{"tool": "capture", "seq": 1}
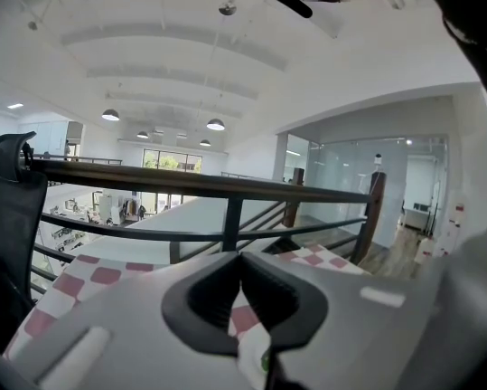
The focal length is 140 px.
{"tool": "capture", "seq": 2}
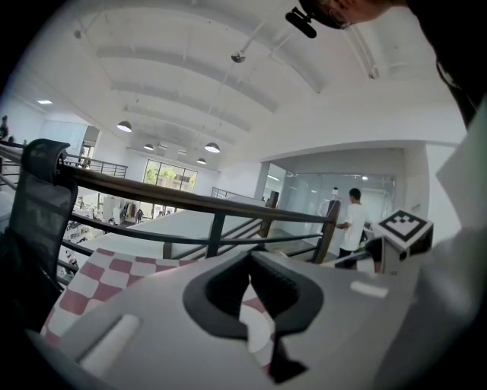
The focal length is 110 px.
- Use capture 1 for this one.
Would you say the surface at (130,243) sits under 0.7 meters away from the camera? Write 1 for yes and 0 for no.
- 0
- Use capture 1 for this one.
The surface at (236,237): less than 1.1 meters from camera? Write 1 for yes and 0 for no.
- 1
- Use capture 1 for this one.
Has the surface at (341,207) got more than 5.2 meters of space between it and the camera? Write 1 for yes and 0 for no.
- 0
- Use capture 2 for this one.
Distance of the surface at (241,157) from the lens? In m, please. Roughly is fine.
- From the look of it, the surface at (241,157) is 4.3 meters from the camera.
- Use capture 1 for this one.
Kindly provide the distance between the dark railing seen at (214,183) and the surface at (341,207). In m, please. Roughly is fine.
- distance from the dark railing seen at (214,183) to the surface at (341,207) is roughly 4.0 meters
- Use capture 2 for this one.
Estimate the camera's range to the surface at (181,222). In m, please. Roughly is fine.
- The distance from the camera to the surface at (181,222) is 1.7 meters.
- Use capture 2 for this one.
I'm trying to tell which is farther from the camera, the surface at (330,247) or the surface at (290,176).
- For the surface at (330,247) versus the surface at (290,176), the deeper object is the surface at (290,176).
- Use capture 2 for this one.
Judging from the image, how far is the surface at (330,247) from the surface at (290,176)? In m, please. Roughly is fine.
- The 3D distance between the surface at (330,247) and the surface at (290,176) comes to 3.0 meters.
